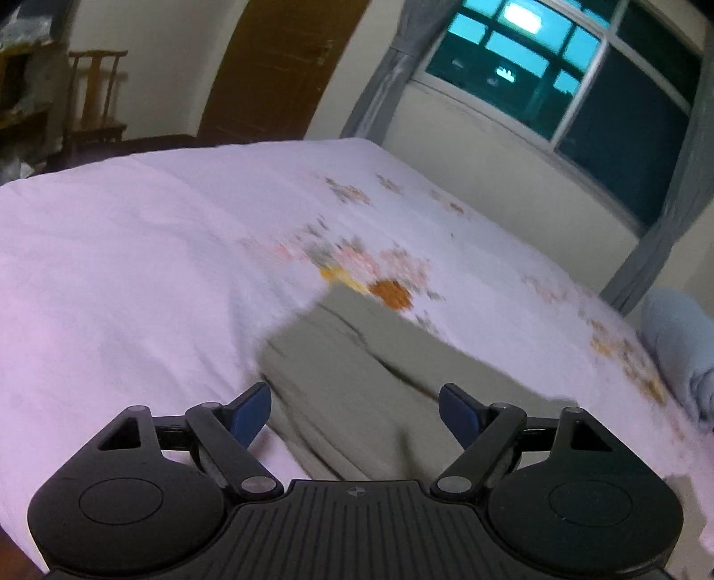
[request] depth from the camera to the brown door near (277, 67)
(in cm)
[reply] 153.9
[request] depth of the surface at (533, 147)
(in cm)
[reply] 140.8
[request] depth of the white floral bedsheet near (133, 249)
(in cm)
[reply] 24.1
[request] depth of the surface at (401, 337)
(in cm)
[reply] 27.1
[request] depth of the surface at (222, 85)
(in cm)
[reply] 166.1
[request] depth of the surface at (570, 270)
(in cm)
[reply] 157.9
